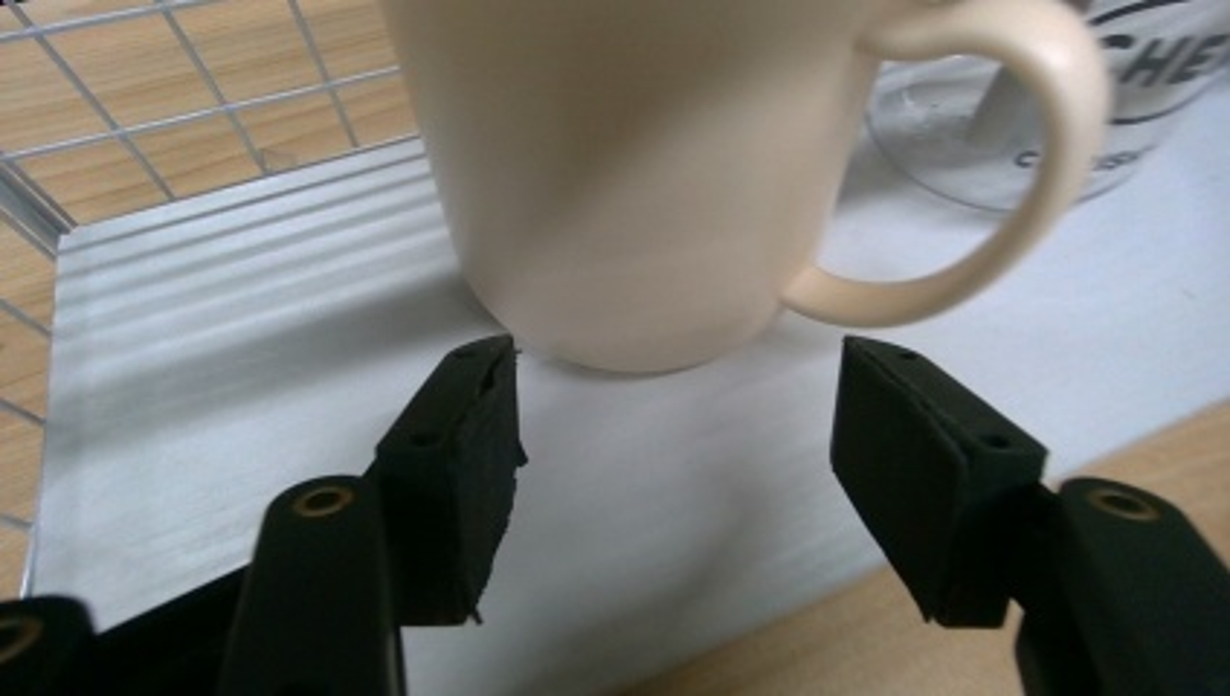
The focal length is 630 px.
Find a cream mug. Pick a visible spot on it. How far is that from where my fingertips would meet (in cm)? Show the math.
Where the fingertips would meet: pixel (668, 390), depth ~ 11.4 cm
Cream mug: pixel (639, 123), depth ~ 8.1 cm
Ahead = object depth - fingertip depth = 8.1 - 11.4 = -3.3 cm
Right of the fingertips ~ -0.6 cm
Down from the fingertips ~ -3.7 cm
Distance = sqrt(ahead**2 + right**2 + down**2) = sqrt((-3.3)**2 + (-0.6)**2 + (-3.7)**2) = 5.0 cm
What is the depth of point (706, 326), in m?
0.123
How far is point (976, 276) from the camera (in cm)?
9.7
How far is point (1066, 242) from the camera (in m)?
0.158
